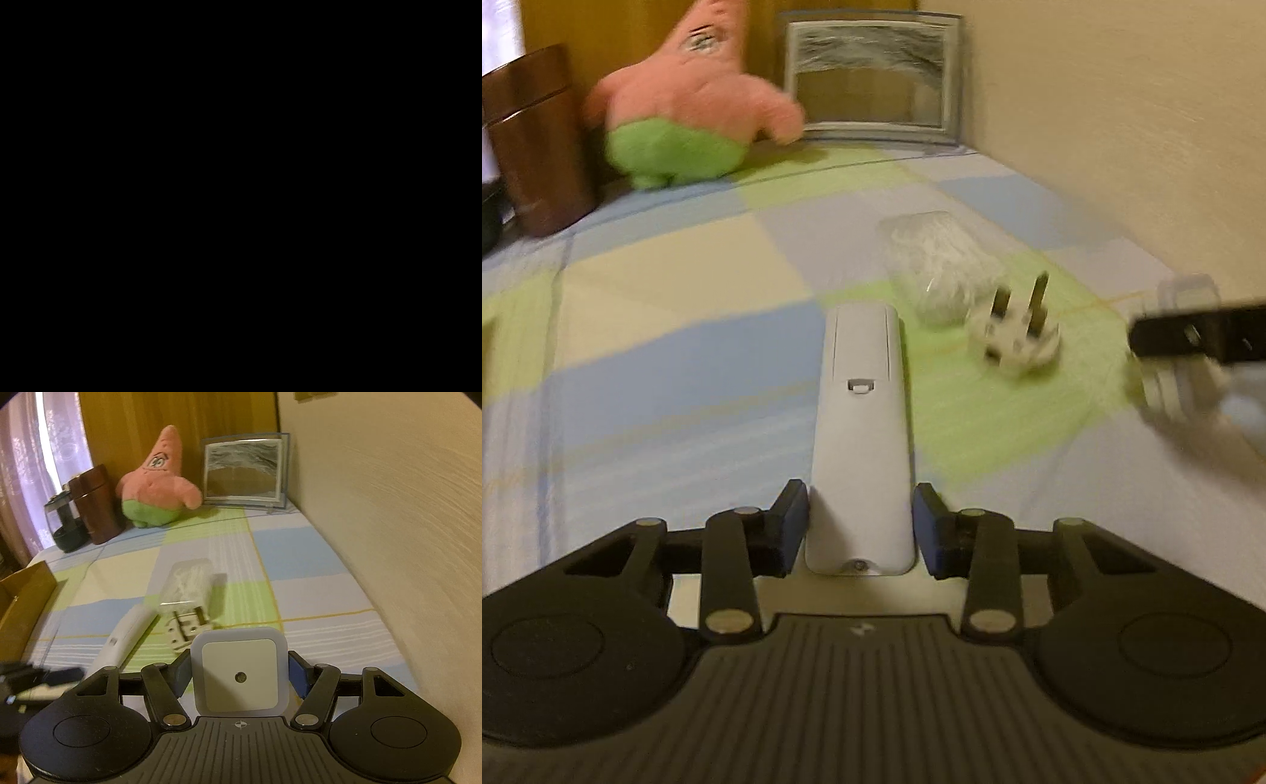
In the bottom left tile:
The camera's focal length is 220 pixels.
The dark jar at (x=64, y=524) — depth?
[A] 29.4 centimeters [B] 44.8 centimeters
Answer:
[B] 44.8 centimeters
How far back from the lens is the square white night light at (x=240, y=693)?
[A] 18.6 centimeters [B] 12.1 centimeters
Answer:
[B] 12.1 centimeters
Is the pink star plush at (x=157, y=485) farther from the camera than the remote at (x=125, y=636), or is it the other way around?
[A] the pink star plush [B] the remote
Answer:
[A] the pink star plush
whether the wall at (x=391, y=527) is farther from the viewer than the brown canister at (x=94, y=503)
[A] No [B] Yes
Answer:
[A] No
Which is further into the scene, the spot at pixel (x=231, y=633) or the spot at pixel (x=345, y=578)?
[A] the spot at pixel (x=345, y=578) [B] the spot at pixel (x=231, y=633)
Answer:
[A] the spot at pixel (x=345, y=578)
